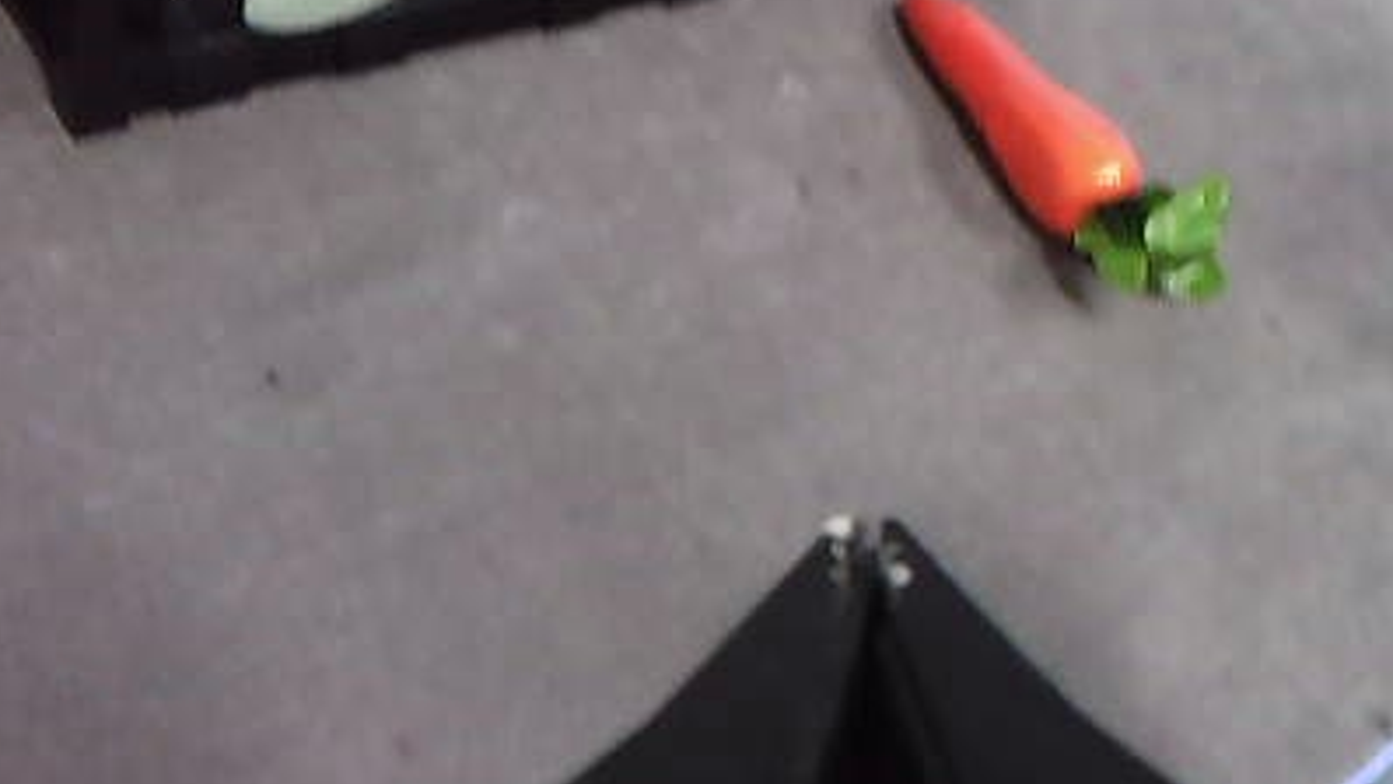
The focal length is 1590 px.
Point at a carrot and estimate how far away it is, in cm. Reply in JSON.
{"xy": [1069, 162], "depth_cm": 55.8}
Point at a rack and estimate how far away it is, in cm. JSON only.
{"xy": [127, 40], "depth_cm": 45.6}
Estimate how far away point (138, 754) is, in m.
0.347
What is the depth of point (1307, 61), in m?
0.731
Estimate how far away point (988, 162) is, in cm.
59.6
